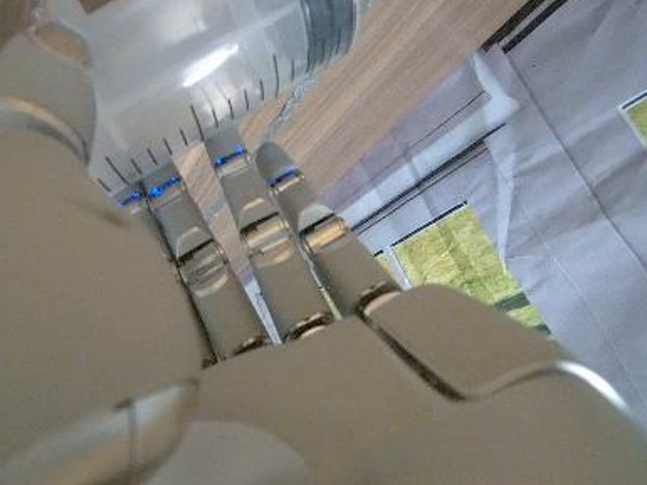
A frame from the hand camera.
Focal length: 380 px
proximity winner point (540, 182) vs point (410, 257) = point (540, 182)
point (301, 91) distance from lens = 30 cm
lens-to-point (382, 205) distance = 58 cm
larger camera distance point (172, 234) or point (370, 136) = point (370, 136)
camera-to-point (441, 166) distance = 52 cm
